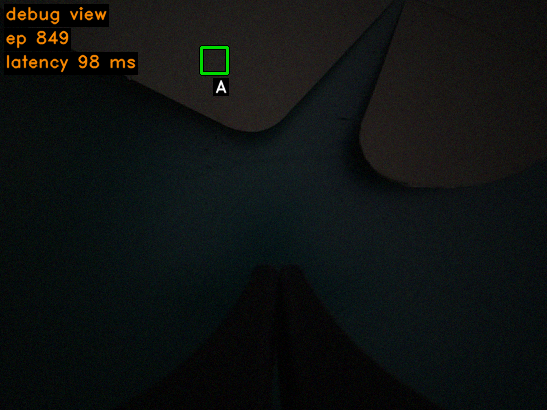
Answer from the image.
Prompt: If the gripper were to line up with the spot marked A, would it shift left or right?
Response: left

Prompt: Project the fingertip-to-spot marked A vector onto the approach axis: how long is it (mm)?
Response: 84 mm

